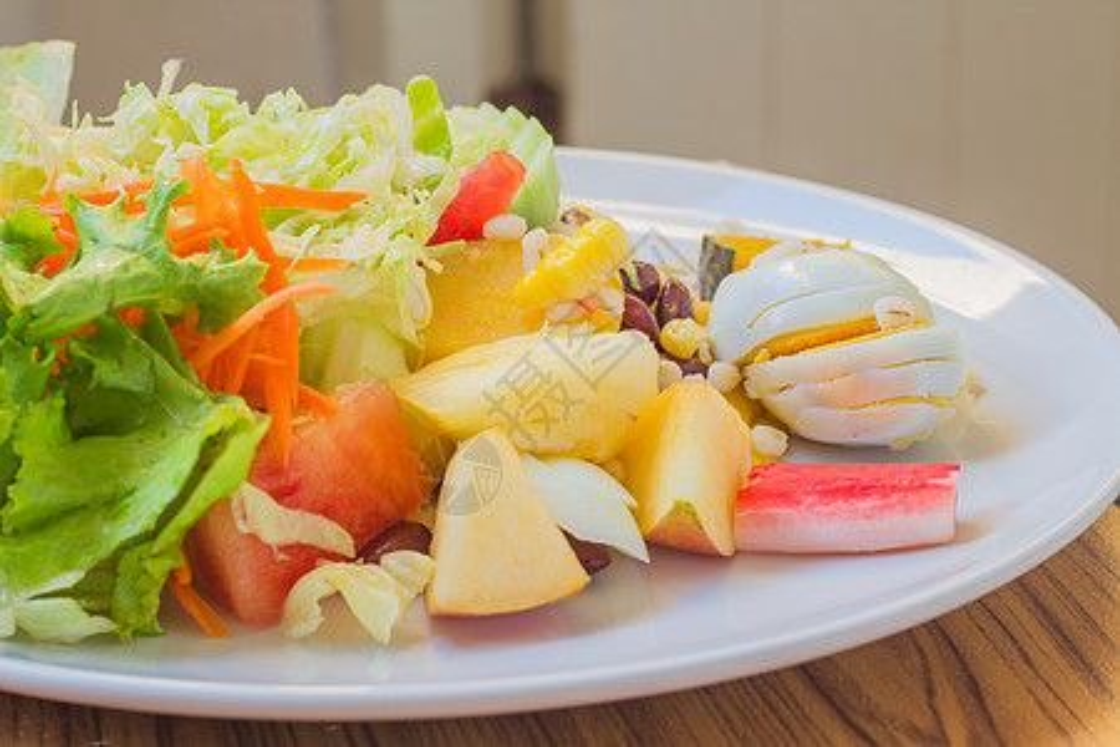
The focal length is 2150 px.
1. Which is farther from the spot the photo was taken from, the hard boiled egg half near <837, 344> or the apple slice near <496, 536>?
hard boiled egg half
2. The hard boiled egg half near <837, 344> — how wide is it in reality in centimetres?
4.1
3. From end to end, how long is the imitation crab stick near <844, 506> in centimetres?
4.1
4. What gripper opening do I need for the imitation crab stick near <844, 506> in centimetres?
1.6
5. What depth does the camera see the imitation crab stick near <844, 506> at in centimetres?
40.7
